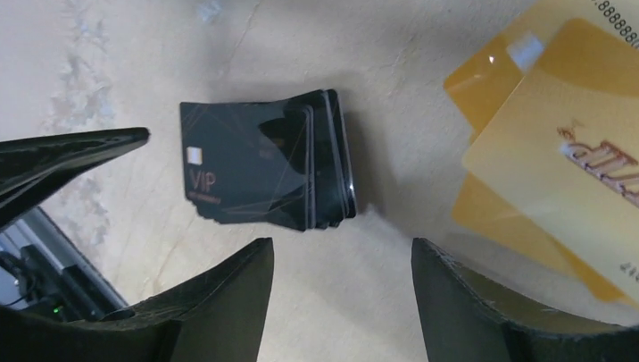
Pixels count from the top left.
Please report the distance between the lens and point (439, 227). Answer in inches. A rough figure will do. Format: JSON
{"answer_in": 6}
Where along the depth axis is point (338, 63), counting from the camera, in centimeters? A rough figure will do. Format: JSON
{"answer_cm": 17}
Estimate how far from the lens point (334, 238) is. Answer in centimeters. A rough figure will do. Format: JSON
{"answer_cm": 19}
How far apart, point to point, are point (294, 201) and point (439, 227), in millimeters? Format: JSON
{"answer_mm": 63}
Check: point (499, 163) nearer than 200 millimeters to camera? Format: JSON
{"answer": true}
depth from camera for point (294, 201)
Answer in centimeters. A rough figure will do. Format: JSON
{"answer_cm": 17}
